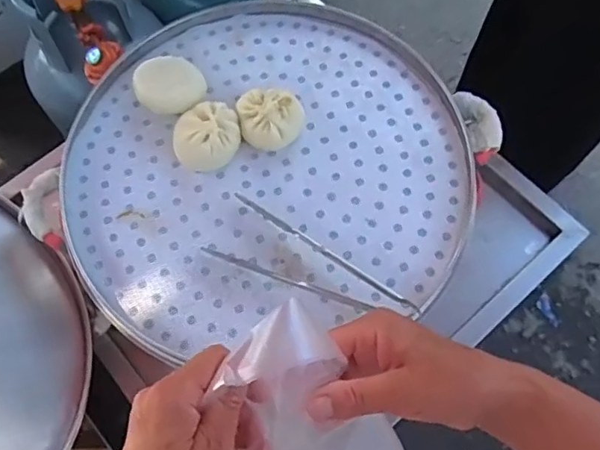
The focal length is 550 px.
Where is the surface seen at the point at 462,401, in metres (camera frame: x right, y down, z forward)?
(0.104, 0.113, 0.361)

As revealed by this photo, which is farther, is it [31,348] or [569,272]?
[569,272]

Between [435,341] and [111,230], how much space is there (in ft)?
1.349

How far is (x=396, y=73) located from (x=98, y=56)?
535 mm

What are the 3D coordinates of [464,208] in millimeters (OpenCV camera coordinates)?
(187, -19, 641)

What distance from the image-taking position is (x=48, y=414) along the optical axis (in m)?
0.604

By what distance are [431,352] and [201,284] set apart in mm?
313

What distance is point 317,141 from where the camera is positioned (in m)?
0.673

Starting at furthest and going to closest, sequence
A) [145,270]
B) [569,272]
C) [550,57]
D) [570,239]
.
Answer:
[569,272] → [550,57] → [570,239] → [145,270]

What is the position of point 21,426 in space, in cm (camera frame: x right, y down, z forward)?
(-30.4, 22.0, 58.9)

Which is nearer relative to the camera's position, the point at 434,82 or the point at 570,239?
the point at 434,82

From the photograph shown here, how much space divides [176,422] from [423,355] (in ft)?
0.529

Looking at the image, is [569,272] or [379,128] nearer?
[379,128]

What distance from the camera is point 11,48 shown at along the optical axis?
145.0cm

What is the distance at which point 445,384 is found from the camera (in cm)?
36.1

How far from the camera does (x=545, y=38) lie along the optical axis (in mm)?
1024

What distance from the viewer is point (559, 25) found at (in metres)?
0.981

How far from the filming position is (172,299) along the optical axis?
0.602 m

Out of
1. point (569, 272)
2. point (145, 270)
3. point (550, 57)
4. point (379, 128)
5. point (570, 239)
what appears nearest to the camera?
point (145, 270)

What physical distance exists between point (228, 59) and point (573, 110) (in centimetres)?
72.0

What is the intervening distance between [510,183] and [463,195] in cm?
20.9

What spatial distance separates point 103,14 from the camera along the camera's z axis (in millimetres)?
1088

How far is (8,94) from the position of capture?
1.546 m
